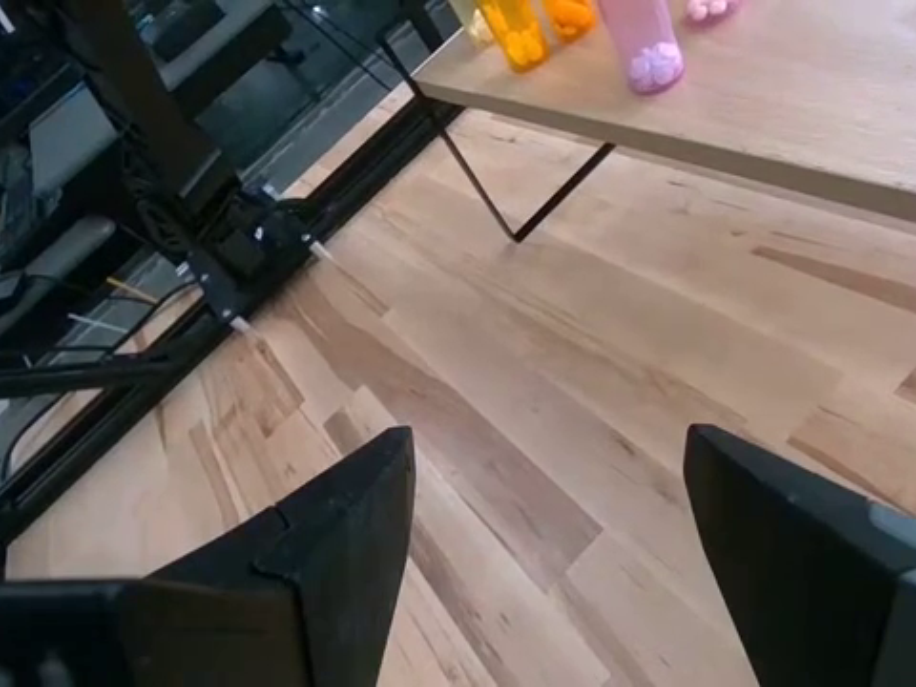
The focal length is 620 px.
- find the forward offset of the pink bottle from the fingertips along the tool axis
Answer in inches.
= 6.8
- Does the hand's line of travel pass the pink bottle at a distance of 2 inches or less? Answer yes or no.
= no
